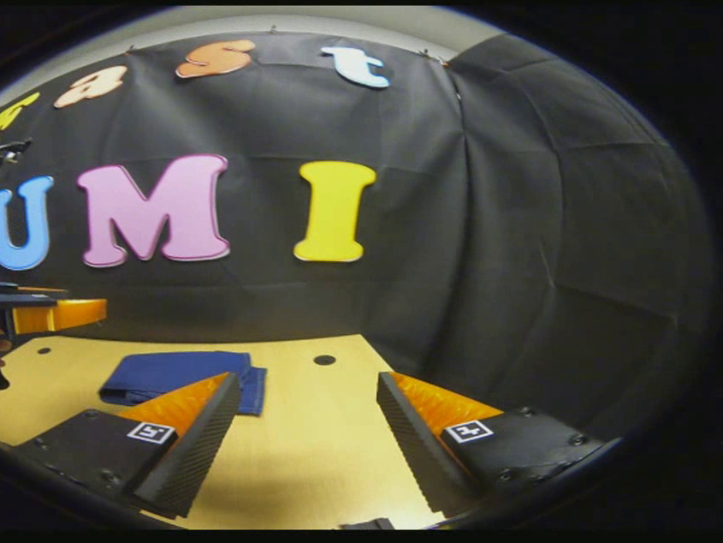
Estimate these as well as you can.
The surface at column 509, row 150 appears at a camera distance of 59.4 centimeters.
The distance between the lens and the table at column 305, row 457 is 33.5 centimeters.
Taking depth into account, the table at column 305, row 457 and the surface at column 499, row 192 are 78.3 centimeters apart.
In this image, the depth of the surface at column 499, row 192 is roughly 63.5 centimeters.
